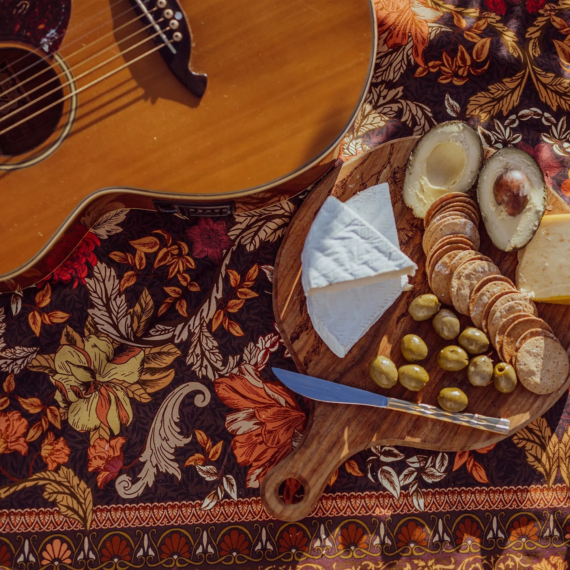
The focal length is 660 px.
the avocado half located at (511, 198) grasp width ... 6.4 centimetres
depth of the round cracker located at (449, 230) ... 60.4 centimetres
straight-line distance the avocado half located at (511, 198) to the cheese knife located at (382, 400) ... 21.9 centimetres
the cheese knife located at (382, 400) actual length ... 22.5 centimetres
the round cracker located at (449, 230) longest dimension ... 4.9 centimetres
